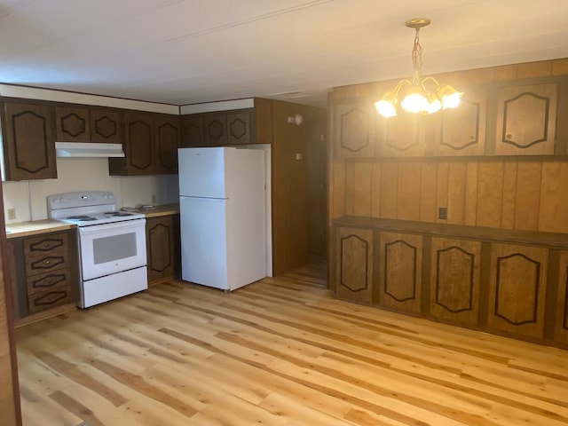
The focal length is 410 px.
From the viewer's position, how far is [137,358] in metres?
3.18

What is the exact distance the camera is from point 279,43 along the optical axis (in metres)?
2.59

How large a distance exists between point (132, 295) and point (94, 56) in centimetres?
269

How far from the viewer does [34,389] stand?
2.76 meters

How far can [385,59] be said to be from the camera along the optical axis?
305cm

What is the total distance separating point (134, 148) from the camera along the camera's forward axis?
16.0 feet

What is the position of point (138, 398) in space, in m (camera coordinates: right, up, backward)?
(-0.94, -1.19, -2.65)

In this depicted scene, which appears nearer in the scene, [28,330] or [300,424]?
[300,424]

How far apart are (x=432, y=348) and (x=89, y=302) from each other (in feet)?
10.8

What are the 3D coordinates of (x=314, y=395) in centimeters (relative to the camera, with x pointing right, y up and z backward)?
(20, -118, -266)

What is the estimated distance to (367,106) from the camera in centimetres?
405

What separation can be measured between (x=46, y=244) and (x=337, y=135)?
304cm

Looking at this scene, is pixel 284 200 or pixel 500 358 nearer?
pixel 500 358

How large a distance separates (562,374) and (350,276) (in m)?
1.91

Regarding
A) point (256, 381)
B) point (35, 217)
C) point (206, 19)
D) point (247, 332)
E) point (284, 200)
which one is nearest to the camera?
point (206, 19)

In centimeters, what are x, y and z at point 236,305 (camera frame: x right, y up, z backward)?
(-49, -96, -427)

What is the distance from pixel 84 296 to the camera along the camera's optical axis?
413 cm

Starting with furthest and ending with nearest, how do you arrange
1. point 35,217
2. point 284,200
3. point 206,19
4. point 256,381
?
point 284,200 > point 35,217 > point 256,381 > point 206,19

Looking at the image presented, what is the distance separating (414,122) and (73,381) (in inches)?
136

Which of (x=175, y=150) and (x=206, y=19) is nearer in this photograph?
(x=206, y=19)

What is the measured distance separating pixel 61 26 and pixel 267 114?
2867 millimetres

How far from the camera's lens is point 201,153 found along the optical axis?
182 inches

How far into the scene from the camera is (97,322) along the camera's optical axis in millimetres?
3867
